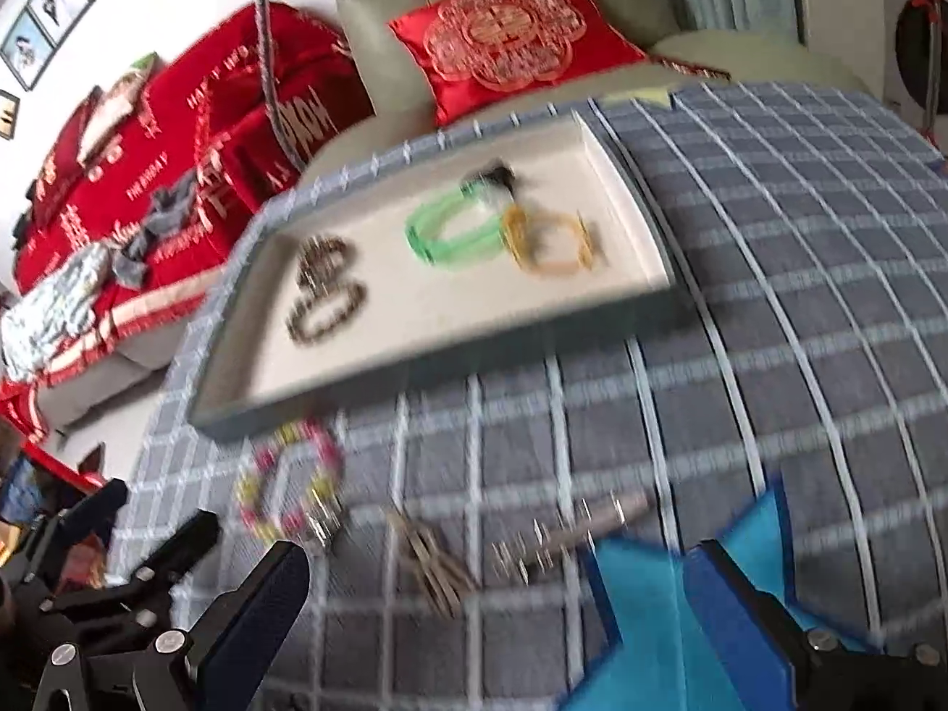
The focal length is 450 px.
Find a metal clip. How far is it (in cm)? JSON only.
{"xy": [516, 557], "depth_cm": 17.1}
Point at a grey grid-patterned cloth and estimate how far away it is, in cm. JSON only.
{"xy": [874, 347], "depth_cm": 15.5}
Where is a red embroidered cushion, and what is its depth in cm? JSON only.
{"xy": [532, 50], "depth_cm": 60.1}
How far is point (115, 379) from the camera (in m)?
1.297
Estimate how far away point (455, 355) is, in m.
0.201
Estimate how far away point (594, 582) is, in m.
0.156
